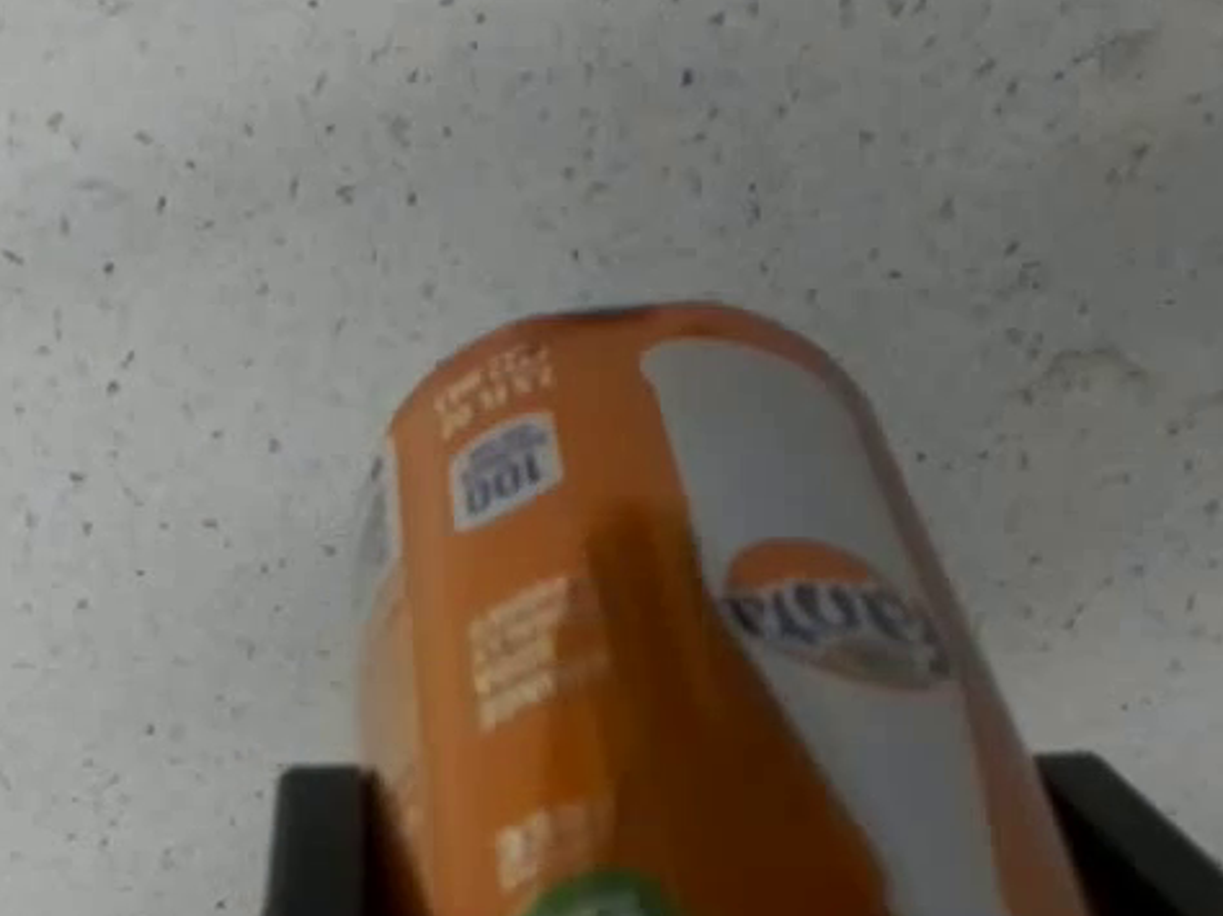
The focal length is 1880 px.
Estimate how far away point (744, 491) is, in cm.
15.6
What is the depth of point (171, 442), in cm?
36.6
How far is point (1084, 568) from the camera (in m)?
0.399
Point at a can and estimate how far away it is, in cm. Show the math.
Pixel: (679, 734)
Endpoints: (400, 889), (989, 680)
Size in pixels = sqrt((989 - 400)^2 + (889 - 680)^2) = 625 px
Physical size ≈ 4.9 cm
Distance from the camera = focal length * physical size / size in pixels = 1880 * 4.9 / 625 = 14.7 cm
